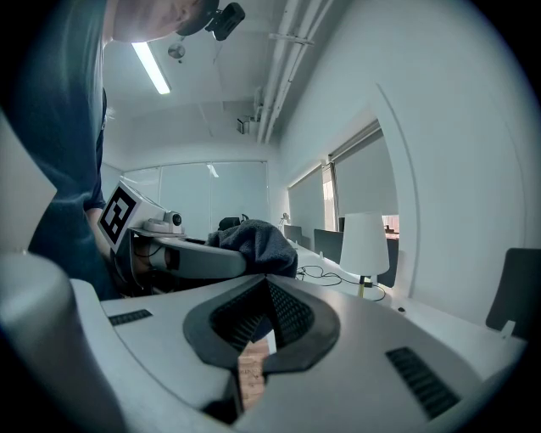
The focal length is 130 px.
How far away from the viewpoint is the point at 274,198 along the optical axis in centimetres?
254.3

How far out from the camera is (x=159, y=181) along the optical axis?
84.60 inches

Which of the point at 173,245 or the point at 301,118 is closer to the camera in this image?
the point at 173,245

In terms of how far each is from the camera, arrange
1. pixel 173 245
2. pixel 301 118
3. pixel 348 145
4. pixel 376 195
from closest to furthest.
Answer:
pixel 173 245
pixel 376 195
pixel 348 145
pixel 301 118

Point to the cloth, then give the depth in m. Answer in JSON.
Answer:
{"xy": [254, 241], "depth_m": 0.123}

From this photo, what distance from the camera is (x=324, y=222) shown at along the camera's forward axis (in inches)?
53.50

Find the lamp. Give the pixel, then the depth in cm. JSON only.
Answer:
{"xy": [369, 243], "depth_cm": 29.4}

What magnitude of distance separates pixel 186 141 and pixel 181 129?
1.300ft

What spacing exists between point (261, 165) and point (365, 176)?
2.064m

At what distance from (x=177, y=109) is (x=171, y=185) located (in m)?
1.936

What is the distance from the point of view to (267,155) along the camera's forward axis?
255.4 cm

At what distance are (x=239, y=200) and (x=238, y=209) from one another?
6.52 inches

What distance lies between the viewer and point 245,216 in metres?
2.080

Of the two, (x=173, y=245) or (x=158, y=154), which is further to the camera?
(x=158, y=154)

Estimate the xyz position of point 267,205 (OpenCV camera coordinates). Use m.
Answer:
(-0.059, -0.209, 2.512)

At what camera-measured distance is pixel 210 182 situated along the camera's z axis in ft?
7.680

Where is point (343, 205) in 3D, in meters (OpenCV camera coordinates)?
(0.700, -0.100, 1.125)

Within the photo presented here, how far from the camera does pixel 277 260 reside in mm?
108

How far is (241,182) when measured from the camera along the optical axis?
8.027 feet
